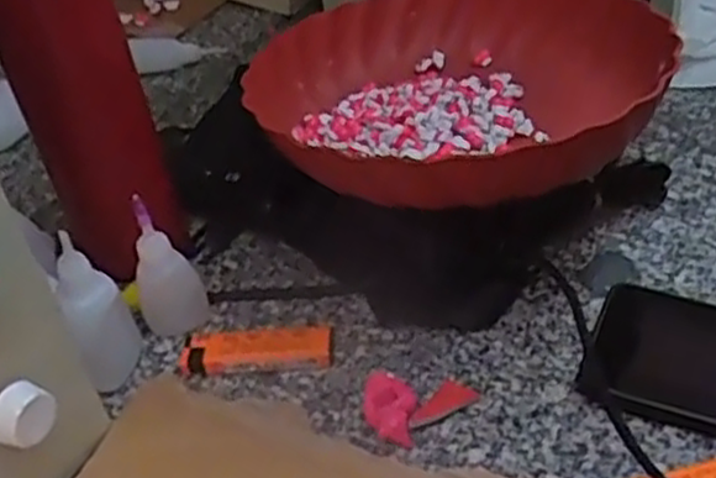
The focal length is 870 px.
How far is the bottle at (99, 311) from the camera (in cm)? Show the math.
Edge pixels: (58, 231), (126, 381)
True size ≈ 8.7 cm
Size in the image = √((126 − 58)² + (381 − 231)²) = 165 px
Depth = focal length × true size / size in the image = 870 × 8.7 / 165 = 45.9 cm
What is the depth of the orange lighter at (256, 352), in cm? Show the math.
Edge pixels: (179, 356), (332, 345)
True size ≈ 8.4 cm
Size in the image = √((332 − 179)² + (356 − 345)²) = 153 px
Depth = focal length × true size / size in the image = 870 × 8.4 / 153 = 47.8 cm
